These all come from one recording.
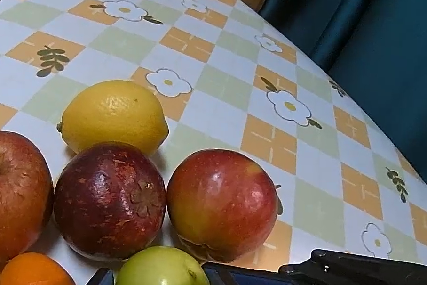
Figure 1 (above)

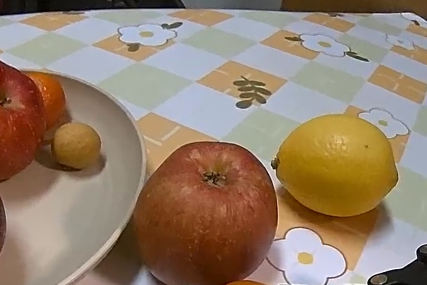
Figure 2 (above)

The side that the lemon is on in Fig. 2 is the right.
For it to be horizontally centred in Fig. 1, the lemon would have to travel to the right.
